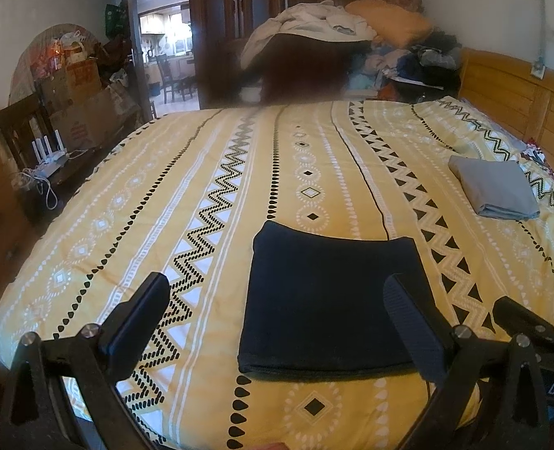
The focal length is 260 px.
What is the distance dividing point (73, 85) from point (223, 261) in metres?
1.521

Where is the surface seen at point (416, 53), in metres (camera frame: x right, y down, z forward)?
(0.875, -1.042, 1.142)

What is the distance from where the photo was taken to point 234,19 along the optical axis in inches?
58.64

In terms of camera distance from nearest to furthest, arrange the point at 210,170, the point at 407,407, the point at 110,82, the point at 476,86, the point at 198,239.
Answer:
the point at 407,407
the point at 198,239
the point at 210,170
the point at 476,86
the point at 110,82

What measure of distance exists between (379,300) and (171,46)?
3.160 metres

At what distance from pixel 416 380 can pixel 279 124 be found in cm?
97.6

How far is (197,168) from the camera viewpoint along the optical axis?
2.303ft

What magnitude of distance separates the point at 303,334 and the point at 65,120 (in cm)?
168.8

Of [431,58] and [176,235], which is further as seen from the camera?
[431,58]

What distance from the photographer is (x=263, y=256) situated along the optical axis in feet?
1.343

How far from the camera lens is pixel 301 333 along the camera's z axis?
30.7 centimetres

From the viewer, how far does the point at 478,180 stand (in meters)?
0.591

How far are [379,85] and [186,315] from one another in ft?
5.449

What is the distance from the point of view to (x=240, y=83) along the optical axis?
5.139ft

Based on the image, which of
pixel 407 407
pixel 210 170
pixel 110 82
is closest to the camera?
pixel 407 407

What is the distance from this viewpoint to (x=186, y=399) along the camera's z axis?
0.803 ft

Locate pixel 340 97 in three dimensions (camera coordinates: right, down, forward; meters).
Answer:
(0.413, -0.808, 1.458)

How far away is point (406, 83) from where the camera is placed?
3.963 ft

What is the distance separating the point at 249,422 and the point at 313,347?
12.5 centimetres

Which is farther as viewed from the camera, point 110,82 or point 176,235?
point 110,82

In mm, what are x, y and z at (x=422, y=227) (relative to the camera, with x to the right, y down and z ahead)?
(326, 10, 509)

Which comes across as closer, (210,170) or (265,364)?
(265,364)

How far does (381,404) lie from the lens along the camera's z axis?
0.245 metres
